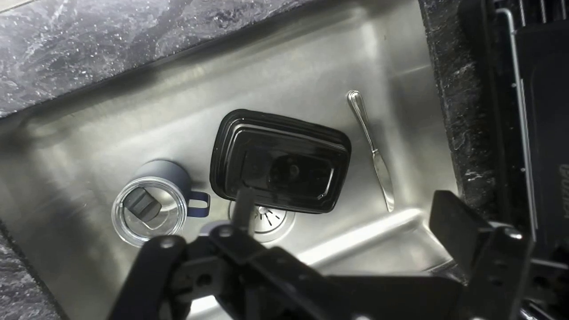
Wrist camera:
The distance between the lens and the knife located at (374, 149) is 554 mm.
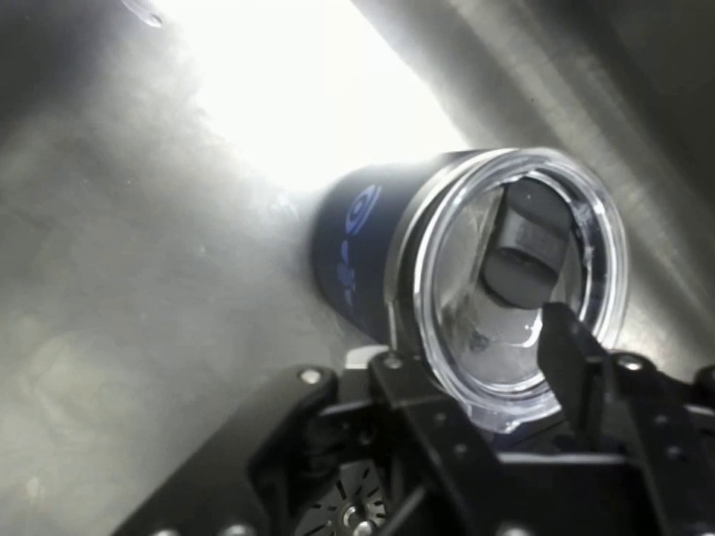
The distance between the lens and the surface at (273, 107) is 243 mm.
